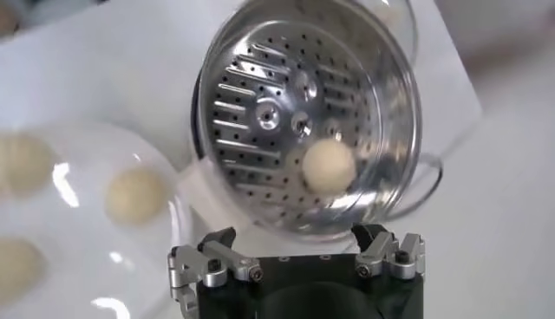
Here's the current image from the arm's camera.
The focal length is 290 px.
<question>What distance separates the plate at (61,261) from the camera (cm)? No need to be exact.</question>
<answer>Looks like 41 centimetres.</answer>
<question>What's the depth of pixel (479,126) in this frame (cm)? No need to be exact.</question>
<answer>About 77 centimetres from the camera.</answer>
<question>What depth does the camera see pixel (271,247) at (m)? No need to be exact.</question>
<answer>Approximately 0.55 metres.</answer>
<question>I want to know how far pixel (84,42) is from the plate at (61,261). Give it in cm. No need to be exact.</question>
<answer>I get 32 centimetres.</answer>
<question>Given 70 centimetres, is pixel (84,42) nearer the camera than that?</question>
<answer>Yes</answer>
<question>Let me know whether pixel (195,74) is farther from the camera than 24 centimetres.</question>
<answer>Yes</answer>
